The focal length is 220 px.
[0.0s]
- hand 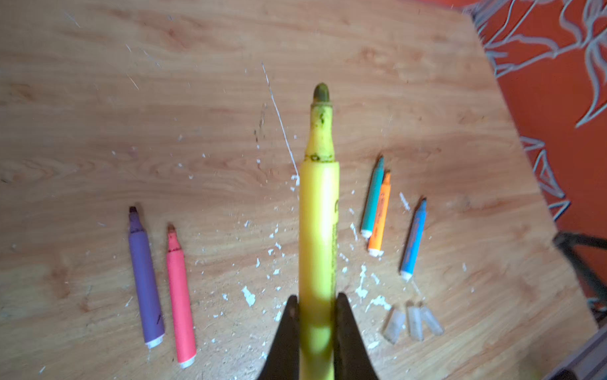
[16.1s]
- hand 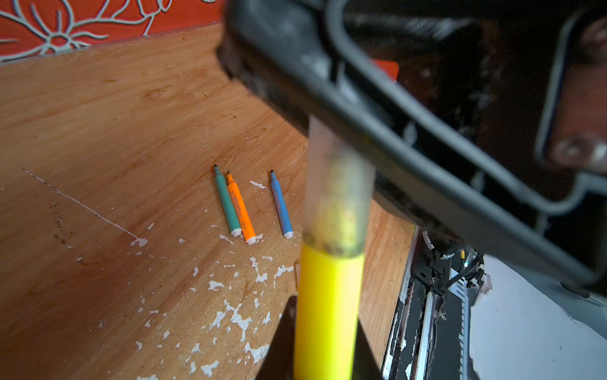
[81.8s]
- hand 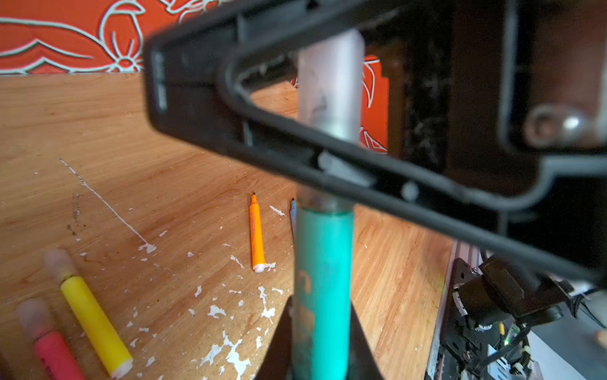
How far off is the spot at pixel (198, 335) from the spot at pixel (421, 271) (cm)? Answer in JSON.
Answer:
{"estimate_cm": 36.6}
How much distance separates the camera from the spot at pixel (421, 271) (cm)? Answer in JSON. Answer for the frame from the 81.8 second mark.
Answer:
{"estimate_cm": 40.8}
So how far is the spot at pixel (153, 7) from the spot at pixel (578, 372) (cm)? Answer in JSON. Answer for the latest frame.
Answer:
{"estimate_cm": 103.0}
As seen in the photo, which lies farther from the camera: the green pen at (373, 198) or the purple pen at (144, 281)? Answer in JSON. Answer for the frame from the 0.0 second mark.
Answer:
{"estimate": "green pen"}
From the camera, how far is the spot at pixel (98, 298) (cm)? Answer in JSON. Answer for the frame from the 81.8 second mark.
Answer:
{"estimate_cm": 23.3}
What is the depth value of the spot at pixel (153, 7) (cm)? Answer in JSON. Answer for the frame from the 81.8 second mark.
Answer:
{"estimate_cm": 45.2}
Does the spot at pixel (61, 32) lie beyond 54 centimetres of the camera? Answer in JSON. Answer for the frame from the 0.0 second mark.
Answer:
{"estimate": false}
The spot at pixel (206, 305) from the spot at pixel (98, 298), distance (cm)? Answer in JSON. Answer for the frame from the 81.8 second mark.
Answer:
{"estimate_cm": 9.9}
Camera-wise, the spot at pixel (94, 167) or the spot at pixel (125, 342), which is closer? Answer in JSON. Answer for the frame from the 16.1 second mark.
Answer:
{"estimate": "spot at pixel (125, 342)"}
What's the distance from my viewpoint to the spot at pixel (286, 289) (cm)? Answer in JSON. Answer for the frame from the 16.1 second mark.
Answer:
{"estimate_cm": 31.9}
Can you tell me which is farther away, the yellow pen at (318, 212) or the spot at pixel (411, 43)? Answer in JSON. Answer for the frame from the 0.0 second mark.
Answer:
{"estimate": "spot at pixel (411, 43)"}
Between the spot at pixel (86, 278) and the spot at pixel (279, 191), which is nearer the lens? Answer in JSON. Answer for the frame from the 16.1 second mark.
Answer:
{"estimate": "spot at pixel (86, 278)"}
